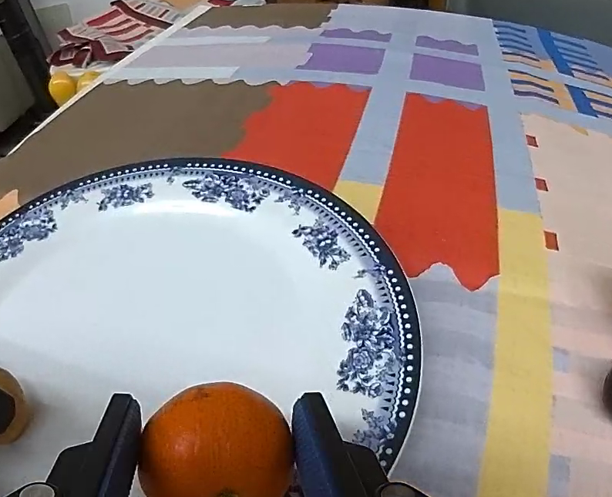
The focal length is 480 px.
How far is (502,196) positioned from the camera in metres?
0.239

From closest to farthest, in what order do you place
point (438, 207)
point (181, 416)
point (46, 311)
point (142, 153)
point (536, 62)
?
point (181, 416) < point (46, 311) < point (438, 207) < point (142, 153) < point (536, 62)

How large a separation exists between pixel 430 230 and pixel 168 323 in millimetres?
125

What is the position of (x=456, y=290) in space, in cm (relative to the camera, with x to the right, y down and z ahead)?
(6.3, 1.7, 19.2)

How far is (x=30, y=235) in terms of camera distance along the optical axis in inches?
8.26

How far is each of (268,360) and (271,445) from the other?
6.1 cm

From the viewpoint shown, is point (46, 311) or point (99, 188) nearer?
point (46, 311)

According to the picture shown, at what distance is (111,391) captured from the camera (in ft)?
0.507

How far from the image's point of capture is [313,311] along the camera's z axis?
0.177 meters

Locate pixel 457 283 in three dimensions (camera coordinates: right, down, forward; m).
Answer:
(0.065, 0.014, 0.195)

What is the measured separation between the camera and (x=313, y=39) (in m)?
0.425

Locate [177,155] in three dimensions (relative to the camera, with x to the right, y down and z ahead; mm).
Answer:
(-76, -57, 275)

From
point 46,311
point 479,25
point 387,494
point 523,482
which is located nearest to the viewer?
point 387,494

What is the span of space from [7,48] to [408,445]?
2.064m

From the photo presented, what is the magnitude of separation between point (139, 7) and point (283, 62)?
1204mm

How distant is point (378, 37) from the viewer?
425 millimetres

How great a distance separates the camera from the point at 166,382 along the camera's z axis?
15.8 cm

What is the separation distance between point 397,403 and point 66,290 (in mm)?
147

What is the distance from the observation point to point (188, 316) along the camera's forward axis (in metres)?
0.180

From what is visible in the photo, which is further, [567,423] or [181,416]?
[567,423]

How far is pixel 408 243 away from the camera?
0.213 meters

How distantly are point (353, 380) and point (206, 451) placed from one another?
0.214 feet

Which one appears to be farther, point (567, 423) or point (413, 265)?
point (413, 265)
